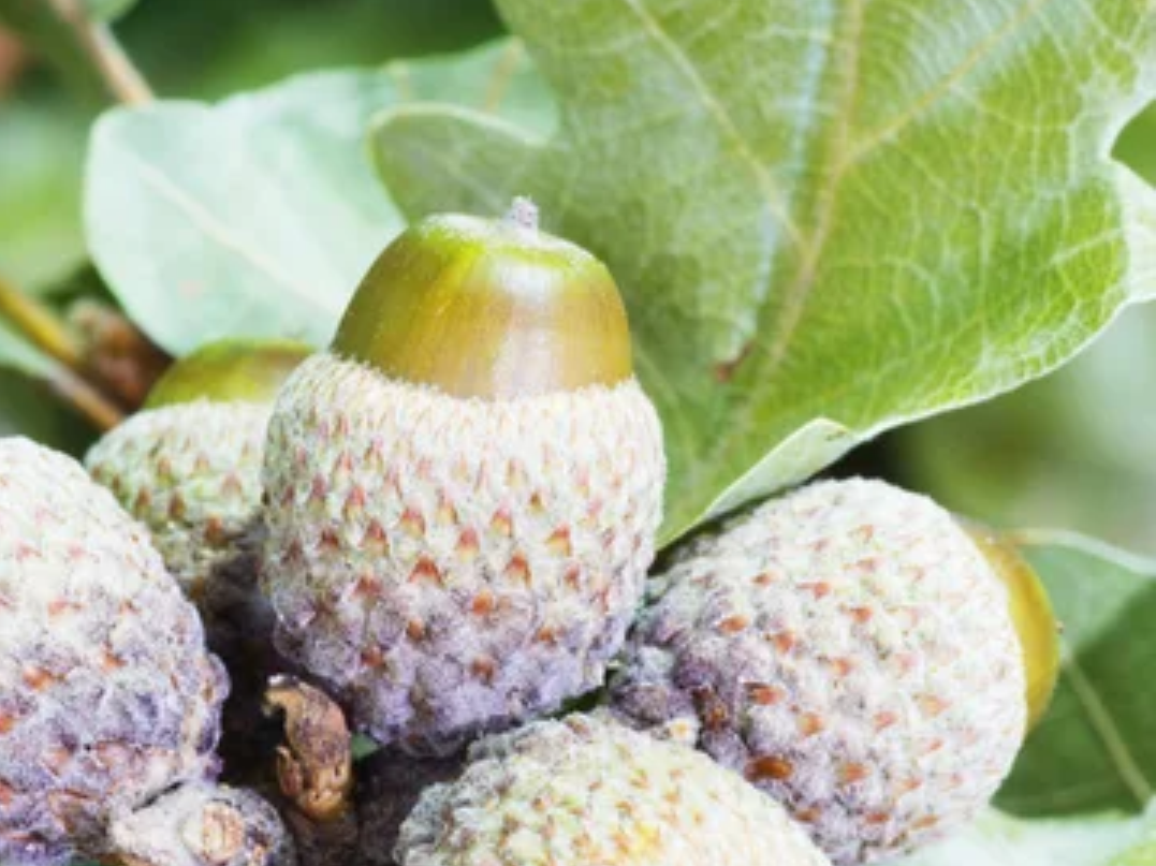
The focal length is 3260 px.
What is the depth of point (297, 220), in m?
0.191
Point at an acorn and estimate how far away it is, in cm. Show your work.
Pixel: (462, 484)
Endpoints: (416, 748), (520, 201)
Size in pixels = sqrt((520 - 416)^2 + (748 - 201)^2) = 557 px
Physical size: about 2.4 cm
Depth = focal length * physical size / size in pixels = 3260 * 2.4 / 557 = 14.0 cm
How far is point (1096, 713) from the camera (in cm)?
19.4
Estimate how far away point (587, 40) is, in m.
0.171
